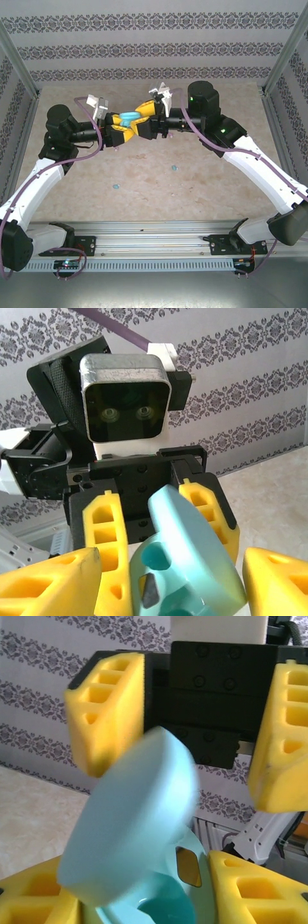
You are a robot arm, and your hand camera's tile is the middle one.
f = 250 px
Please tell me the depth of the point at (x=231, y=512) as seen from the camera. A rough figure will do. The camera is 14cm from the point at (x=231, y=512).
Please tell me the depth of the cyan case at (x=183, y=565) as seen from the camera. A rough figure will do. The camera is 8cm from the cyan case at (x=183, y=565).
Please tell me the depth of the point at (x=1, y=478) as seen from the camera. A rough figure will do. The camera is 26cm from the point at (x=1, y=478).
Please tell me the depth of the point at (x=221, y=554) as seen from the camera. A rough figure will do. The camera is 9cm from the point at (x=221, y=554).
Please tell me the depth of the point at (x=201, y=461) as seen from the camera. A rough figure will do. The camera is 18cm from the point at (x=201, y=461).
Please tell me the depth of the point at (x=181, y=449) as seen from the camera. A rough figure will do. The camera is 18cm from the point at (x=181, y=449).
